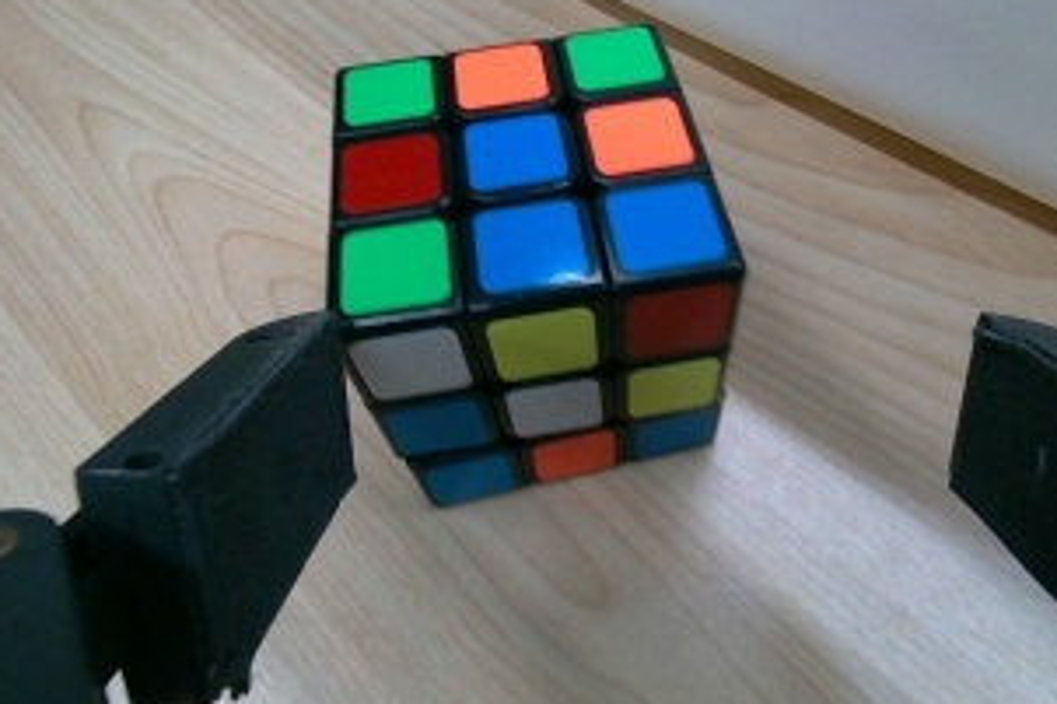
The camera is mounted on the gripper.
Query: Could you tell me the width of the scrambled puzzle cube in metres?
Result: 0.052 metres
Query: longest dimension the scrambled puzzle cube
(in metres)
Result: 0.075 metres
